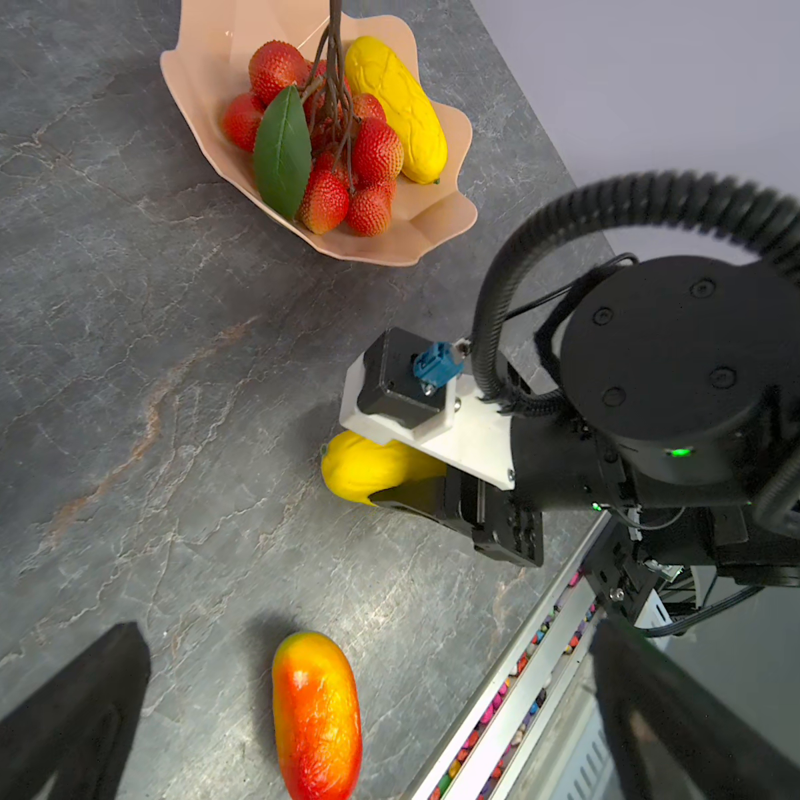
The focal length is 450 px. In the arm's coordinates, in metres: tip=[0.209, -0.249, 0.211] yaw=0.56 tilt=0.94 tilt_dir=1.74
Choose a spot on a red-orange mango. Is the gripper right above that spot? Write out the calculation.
Red-orange mango: pixel (317, 714)
Going straight down, the gripper lands at: (191, 613)
Error right in the image ≈ 0.062 m
Error up in the image ≈ -0.045 m
Image right, in the arm's axes = (cos(yaw), sin(yaw)) = (cos(0.56), sin(0.56)) = (0.847, 0.531)
Image up, in the arm's axes = (-sin(yaw), cos(yaw)) = (-0.531, 0.847)
Move = error right × image right + error up × image up = 0.062 × (0.847, 0.531) + (-0.045) × (-0.531, 0.847) = (0.076, -0.005) m
Goal = tip + move = (0.209, -0.249) + (0.076, -0.005) = (0.285, -0.254) m
Distance to move = √(0.076² + (-0.005)²) = 0.076 m
Lined up (within 0.02 m)? 0.076 ≥ 0.02, so no
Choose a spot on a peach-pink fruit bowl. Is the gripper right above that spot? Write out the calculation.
Peach-pink fruit bowl: pixel (197, 75)
Going straight down, the gripper lands at: (191, 613)
Error right in the image ≈ -0.046 m
Error up in the image ≈ 0.314 m
Image right, in the arm's axes = (cos(yaw), sin(yaw)) = (cos(0.56), sin(0.56)) = (0.847, 0.531)
Image up, in the arm's axes = (-sin(yaw), cos(yaw)) = (-0.531, 0.847)
Move = error right × image right + error up × image up = -0.046 × (0.847, 0.531) + 0.314 × (-0.531, 0.847) = (-0.206, 0.242) m
Goal = tip + move = (0.209, -0.249) + (-0.206, 0.242) = (0.003, -0.007) m
Distance to move = √((-0.206)² + 0.242²) = 0.318 m
Lined up (within 0.02 m)? 0.318 ≥ 0.02, so no
